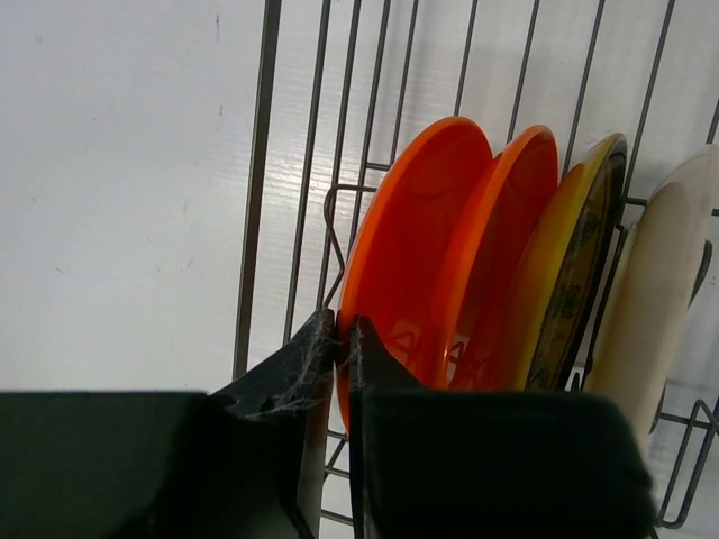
Need depth of the rack located at 260,167 from the camera. Give it in centimeters.
28.5 cm
Which is further off, the point at 508,377 or the point at 69,66?
the point at 69,66
Taking 80 cm as the threshold, is the point at 136,268 beyond it from the camera?
no
